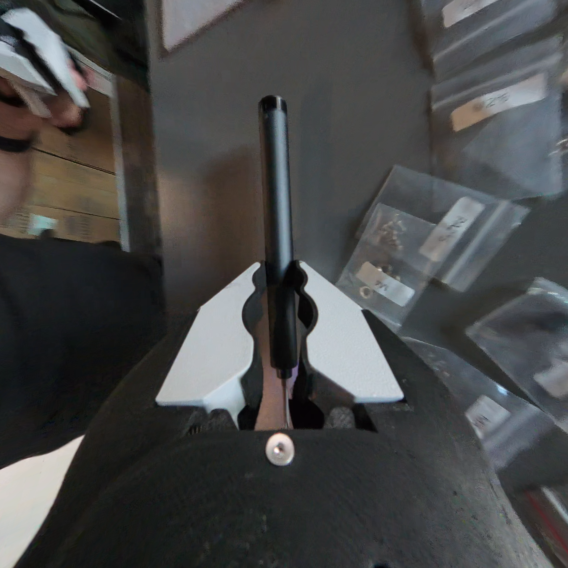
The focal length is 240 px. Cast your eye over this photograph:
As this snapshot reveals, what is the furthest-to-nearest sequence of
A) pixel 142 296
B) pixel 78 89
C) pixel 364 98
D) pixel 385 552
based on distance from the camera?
pixel 142 296 → pixel 78 89 → pixel 364 98 → pixel 385 552

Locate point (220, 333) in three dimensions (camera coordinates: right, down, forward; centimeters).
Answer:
(-2.2, 1.8, 8.4)

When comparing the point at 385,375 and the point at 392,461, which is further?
the point at 385,375

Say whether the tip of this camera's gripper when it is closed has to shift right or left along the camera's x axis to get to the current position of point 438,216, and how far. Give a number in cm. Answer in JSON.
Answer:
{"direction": "right", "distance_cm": 7.6}

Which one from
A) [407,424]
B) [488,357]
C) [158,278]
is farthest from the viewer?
[158,278]

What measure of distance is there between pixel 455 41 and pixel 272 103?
0.088 meters

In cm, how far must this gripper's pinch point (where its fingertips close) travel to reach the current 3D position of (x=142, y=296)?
29.4

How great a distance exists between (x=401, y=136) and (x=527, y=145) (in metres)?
0.050

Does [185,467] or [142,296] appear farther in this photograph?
[142,296]

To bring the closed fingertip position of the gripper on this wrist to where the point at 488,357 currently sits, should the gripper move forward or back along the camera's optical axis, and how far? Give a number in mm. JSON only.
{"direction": "back", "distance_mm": 44}

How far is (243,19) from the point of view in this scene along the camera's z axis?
0.557 ft

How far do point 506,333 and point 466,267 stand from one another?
3.3 cm

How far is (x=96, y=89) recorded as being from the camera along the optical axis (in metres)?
2.082

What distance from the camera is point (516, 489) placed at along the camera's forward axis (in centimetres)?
10.6

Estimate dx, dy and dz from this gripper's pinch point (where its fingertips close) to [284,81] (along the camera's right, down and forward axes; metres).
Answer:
(0.002, -0.119, 0.002)

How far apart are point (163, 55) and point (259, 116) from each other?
0.545ft

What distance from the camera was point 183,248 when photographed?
0.210 metres

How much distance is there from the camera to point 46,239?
30.7cm

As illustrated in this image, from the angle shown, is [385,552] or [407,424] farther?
[407,424]

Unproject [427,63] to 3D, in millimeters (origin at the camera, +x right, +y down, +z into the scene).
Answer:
(70, -108, 117)

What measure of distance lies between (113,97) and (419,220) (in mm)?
3129

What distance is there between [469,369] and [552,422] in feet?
0.107

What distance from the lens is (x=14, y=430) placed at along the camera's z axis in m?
0.239

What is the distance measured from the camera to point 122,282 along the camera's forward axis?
13.30 inches

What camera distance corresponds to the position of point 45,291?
0.866ft

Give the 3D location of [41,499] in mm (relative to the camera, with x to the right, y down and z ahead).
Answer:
(-1567, 1389, 1538)

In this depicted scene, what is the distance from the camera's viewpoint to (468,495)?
0.154 feet
